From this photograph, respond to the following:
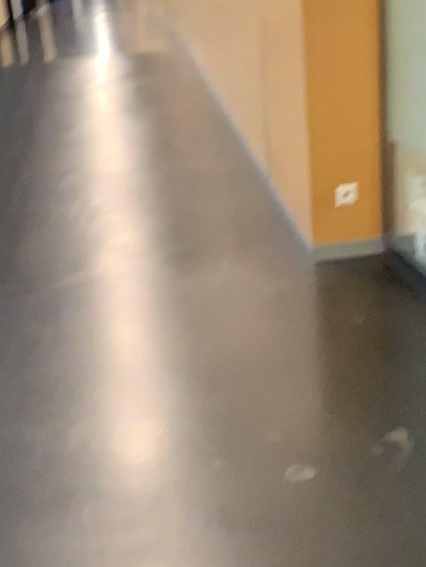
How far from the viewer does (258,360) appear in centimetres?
344

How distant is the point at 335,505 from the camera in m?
2.46

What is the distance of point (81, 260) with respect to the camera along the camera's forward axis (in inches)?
187

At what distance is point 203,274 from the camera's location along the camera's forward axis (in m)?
4.41

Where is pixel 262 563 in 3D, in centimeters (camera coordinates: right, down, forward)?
(12, 66, 223)

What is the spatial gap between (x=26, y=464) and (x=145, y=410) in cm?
46

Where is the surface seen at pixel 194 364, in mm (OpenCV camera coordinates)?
(-65, 293, 3439)

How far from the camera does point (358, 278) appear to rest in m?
4.24

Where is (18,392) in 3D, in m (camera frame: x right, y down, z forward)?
(-0.68, 0.38, 3.34)

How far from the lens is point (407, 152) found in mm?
4289

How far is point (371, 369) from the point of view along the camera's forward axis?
3.28m

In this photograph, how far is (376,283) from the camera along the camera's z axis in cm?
418

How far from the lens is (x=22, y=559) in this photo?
7.66ft
